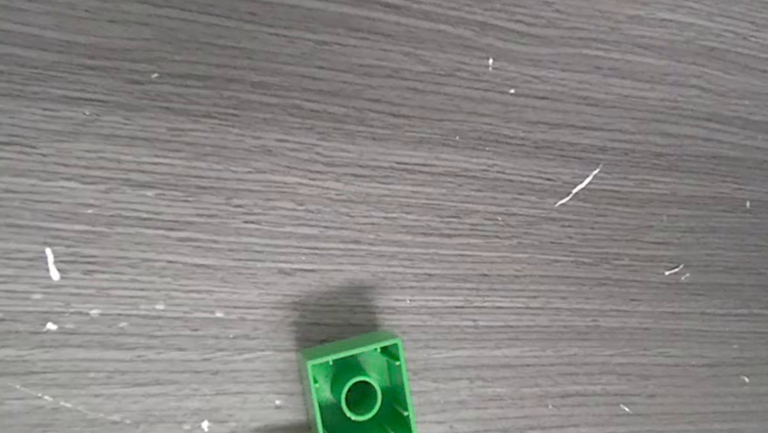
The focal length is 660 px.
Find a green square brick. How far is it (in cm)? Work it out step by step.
Location: (353, 371)
Edges: (311, 405), (408, 386)
Apparent size = √((408 − 311)² + (405 − 386)²) = 99 px
Real size ≈ 3.3 cm
Depth = focal length × real size ÷ apparent size = 660 × 3.3 ÷ 99 = 22.0 cm
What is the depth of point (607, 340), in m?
0.261
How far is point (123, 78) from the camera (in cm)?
20.6
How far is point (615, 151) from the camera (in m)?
0.259
